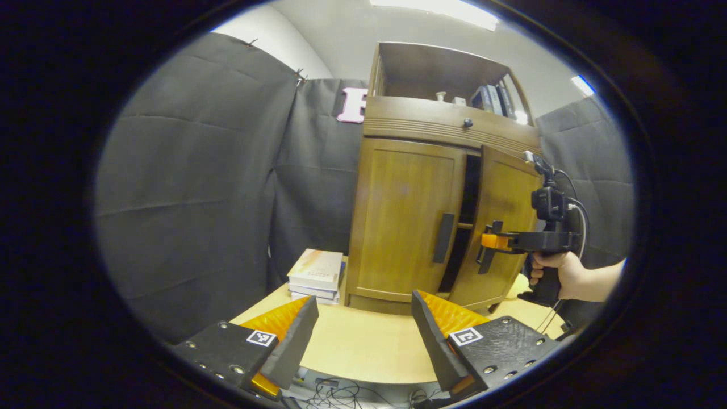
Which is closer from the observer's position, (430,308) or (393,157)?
(430,308)

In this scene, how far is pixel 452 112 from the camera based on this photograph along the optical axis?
10.49 inches

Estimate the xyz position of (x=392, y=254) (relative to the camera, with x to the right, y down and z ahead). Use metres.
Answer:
(0.051, 0.097, 0.309)

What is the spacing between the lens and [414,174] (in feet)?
0.964

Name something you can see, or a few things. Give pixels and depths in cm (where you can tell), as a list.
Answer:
- shoe cabinet (443, 170): 28.4 cm
- pale table (363, 346)

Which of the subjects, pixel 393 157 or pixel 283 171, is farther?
pixel 283 171

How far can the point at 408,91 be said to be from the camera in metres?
0.426

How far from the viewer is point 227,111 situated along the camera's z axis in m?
0.482

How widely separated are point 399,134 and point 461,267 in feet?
1.004

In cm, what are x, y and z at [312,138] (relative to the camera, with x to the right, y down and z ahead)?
(-26.9, -40.5, 86.9)

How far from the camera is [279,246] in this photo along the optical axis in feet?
3.049

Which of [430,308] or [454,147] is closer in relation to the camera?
[430,308]

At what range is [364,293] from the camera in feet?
1.060

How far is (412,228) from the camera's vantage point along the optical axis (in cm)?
30.1

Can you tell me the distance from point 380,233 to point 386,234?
1.1 centimetres

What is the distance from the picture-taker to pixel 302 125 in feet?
2.836

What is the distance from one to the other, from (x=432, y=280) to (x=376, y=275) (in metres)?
0.110

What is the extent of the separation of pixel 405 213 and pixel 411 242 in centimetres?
5.9
